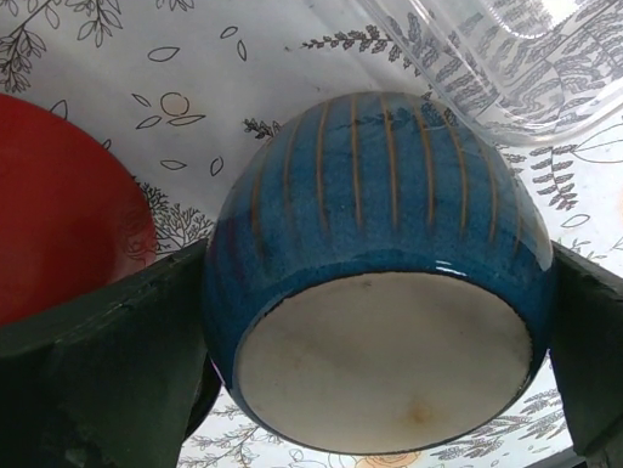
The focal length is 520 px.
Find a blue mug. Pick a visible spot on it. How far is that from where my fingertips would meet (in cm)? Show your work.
Where the fingertips would meet: pixel (376, 247), depth ~ 14.9 cm
Blue mug: pixel (383, 201), depth ~ 10.2 cm
Ahead = object depth - fingertip depth = 10.2 - 14.9 = -4.7 cm
Right of the fingertips ~ 0.2 cm
Down from the fingertips ~ -1.5 cm
Distance = sqrt(ahead**2 + right**2 + down**2) = sqrt((-4.7)**2 + 0.2**2 + (-1.5)**2) = 4.9 cm
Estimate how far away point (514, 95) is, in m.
0.15
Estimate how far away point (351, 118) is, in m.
0.12
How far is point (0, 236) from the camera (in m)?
0.11
